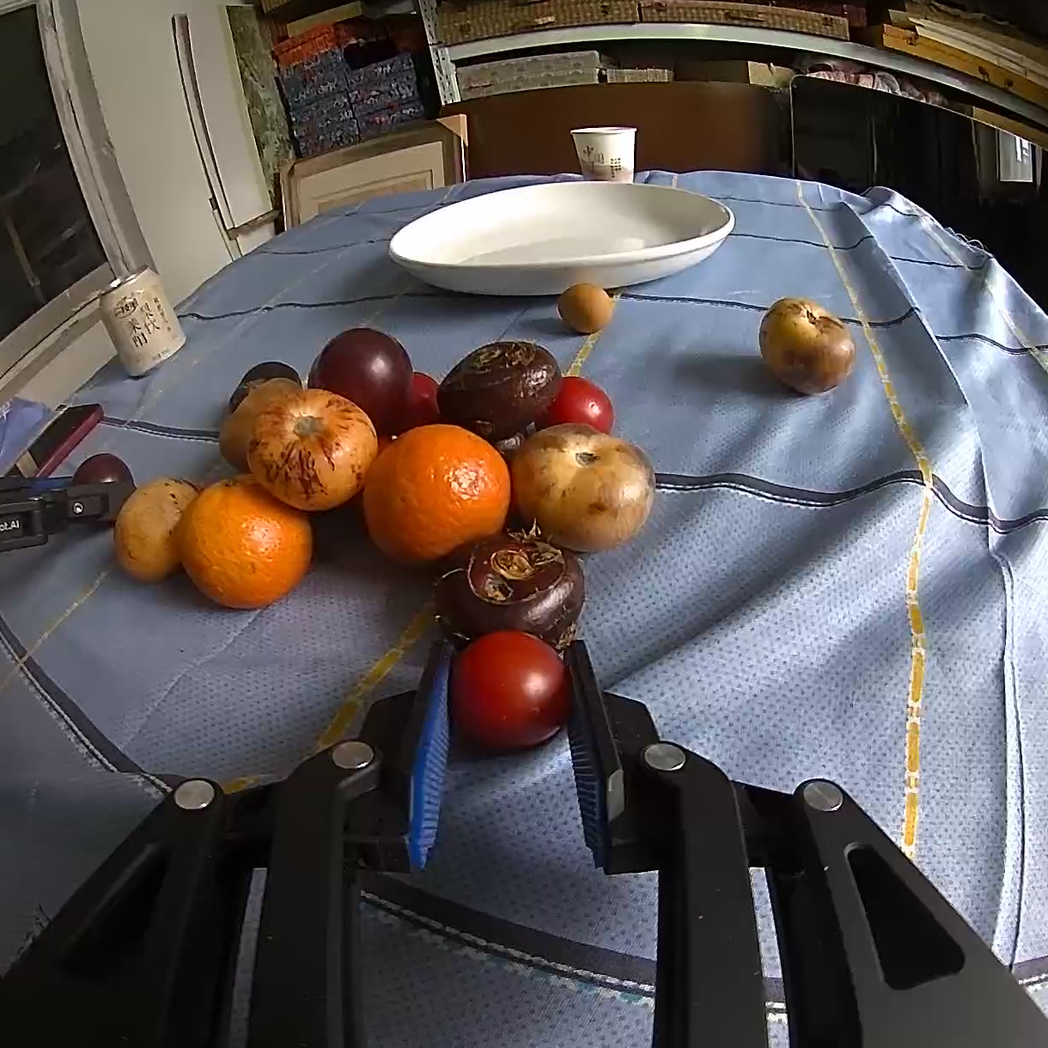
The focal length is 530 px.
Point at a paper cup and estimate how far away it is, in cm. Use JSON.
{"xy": [604, 149], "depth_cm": 45.8}
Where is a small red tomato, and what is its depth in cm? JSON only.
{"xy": [508, 687], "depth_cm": 10.6}
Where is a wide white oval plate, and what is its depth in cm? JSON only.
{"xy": [547, 237], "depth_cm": 39.4}
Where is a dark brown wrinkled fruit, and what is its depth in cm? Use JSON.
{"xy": [504, 385], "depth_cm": 16.8}
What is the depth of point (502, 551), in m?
0.14
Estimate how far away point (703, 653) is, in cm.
12.6
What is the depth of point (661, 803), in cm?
7.0
